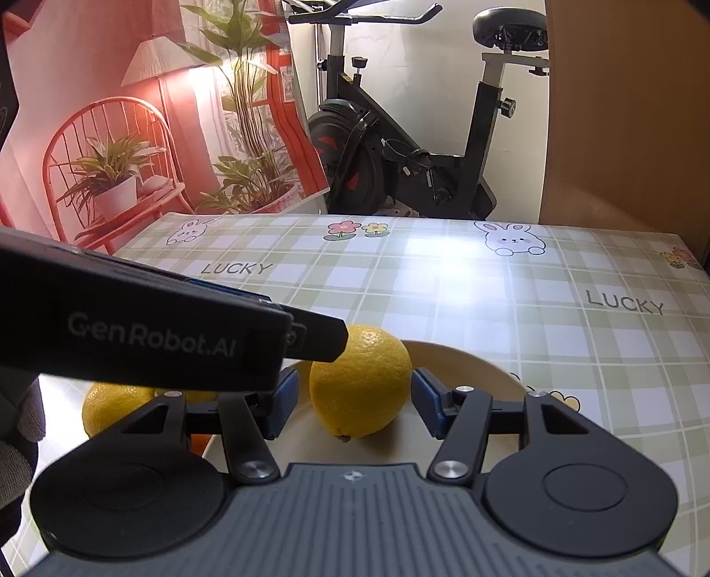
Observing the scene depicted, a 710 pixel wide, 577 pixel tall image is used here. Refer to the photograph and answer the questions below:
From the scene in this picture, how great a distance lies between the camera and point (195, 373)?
63mm

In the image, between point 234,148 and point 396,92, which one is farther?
point 396,92

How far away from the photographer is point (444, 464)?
5.8 cm

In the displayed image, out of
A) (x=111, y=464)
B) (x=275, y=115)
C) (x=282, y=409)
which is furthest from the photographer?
(x=275, y=115)

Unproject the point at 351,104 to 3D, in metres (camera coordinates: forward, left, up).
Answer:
(1.006, 0.004, 0.647)

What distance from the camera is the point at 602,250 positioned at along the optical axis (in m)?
0.30

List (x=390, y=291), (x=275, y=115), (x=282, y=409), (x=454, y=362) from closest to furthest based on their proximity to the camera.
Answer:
(x=282, y=409), (x=454, y=362), (x=390, y=291), (x=275, y=115)

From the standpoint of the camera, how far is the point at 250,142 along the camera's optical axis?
3.309 feet

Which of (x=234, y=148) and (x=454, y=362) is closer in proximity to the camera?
(x=454, y=362)

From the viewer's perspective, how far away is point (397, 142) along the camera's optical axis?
816 millimetres

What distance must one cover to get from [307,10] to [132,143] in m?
0.70

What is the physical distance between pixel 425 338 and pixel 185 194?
0.93 m

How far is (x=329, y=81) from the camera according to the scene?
3.316 ft

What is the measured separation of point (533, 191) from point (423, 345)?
107.7 centimetres

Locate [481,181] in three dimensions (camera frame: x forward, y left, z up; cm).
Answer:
(88.6, -37.9, 33.1)

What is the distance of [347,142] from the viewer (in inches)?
41.72

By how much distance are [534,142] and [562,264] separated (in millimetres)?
877

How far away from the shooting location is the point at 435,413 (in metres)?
0.09

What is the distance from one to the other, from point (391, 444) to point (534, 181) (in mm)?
1122

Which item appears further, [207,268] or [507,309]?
[207,268]

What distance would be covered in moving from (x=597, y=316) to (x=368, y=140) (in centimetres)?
98.5

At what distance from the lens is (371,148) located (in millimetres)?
1049

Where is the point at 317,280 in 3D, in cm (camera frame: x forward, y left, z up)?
(31.8, 3.3, 1.3)
